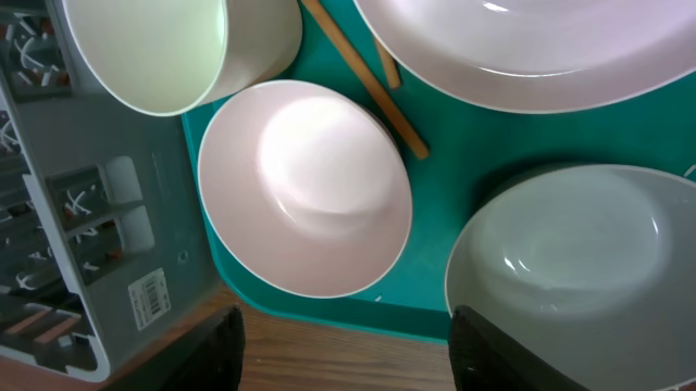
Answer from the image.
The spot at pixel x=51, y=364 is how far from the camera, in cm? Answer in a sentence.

From where the picture was taken, the spot at pixel x=51, y=364 is about 22.8 cm away.

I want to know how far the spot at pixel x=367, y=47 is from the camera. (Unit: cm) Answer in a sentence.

The camera sees the spot at pixel x=367, y=47 at a depth of 18.9 cm.

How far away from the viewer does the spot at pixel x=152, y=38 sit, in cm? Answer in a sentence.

The camera sees the spot at pixel x=152, y=38 at a depth of 16.4 cm.

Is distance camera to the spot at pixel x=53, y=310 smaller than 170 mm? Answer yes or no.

No.

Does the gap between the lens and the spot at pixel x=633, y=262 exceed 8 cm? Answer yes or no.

Yes.

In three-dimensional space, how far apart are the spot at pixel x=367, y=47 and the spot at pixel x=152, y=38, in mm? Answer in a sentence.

As the crow flies, the spot at pixel x=367, y=47 to the spot at pixel x=152, y=38 is 105 mm.

